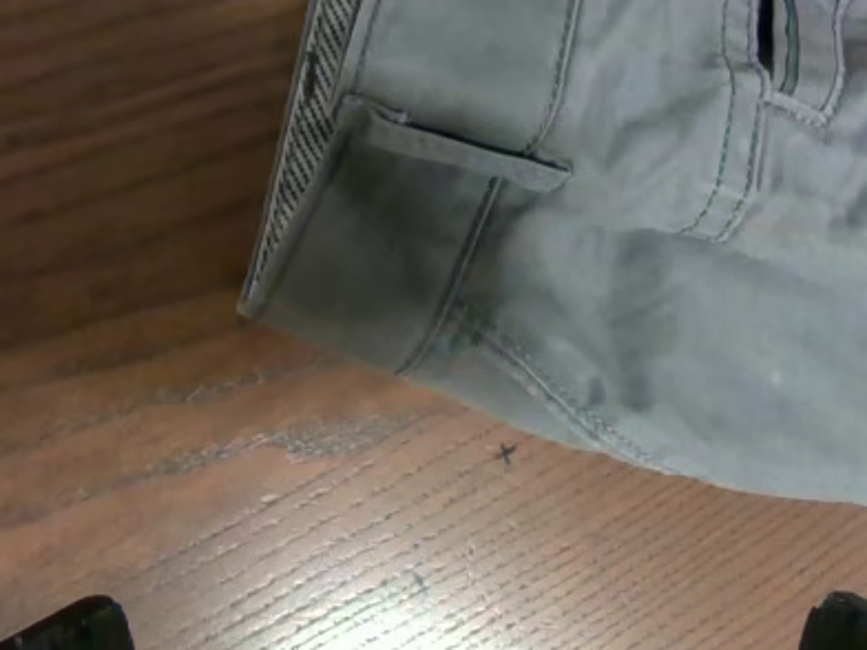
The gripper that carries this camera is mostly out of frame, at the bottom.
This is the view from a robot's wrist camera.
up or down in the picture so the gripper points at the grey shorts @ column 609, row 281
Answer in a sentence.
That's a move up.
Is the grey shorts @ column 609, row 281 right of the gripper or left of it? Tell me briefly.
Confirmed: right.
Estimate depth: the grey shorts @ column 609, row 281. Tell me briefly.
About 18.4 cm from the camera.
